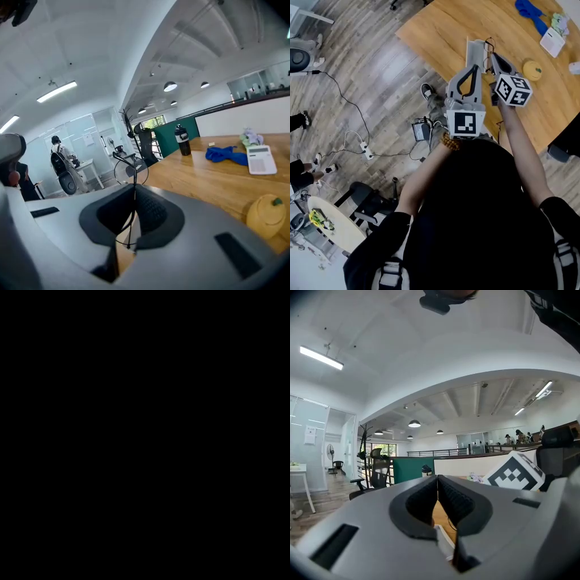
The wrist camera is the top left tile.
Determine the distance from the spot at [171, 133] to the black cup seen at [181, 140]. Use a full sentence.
The black cup seen at [181, 140] lies at a distance from the spot at [171, 133] of about 0.55 m.
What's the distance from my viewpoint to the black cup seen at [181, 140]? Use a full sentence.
Relative to the camera, the black cup seen at [181, 140] sits at a depth of 0.53 m.
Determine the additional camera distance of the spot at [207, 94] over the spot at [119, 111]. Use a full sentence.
The range offset of the spot at [207, 94] beyond the spot at [119, 111] is 0.83 m.
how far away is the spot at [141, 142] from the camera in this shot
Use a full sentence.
The spot at [141, 142] is at a depth of 1.57 m.
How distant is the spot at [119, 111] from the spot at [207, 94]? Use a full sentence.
Measured in 3D, the distance from the spot at [207, 94] to the spot at [119, 111] is 4.76 m.
